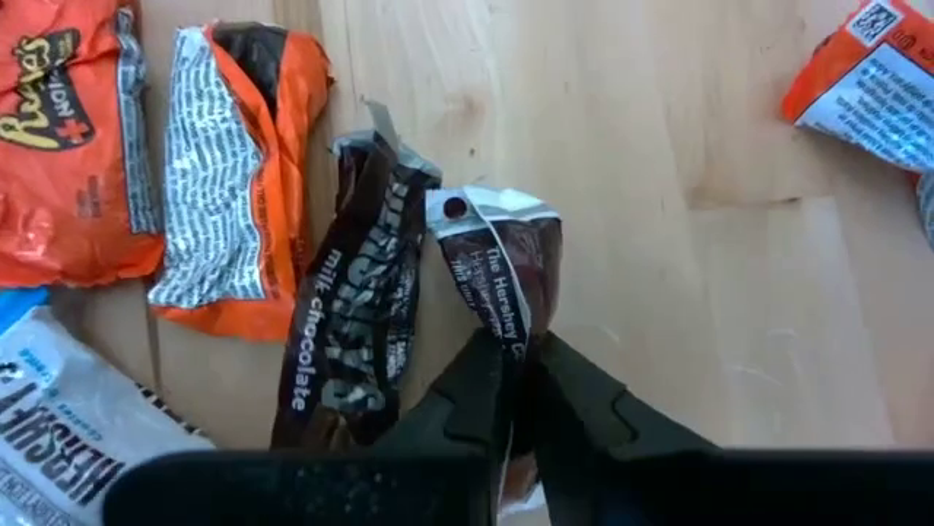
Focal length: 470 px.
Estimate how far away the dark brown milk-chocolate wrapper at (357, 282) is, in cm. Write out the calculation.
Physical size ≈ 2.3 cm
Edge pixels: (307, 273), (418, 294)
Apparent size = √((418 − 307)² + (294 − 273)²) = 113 px
Distance from the camera = focal length × physical size / apparent size = 470 × 2.3 / 113 = 9.6 cm
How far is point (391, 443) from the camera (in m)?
0.060
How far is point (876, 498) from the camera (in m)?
0.036
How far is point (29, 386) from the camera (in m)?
0.086
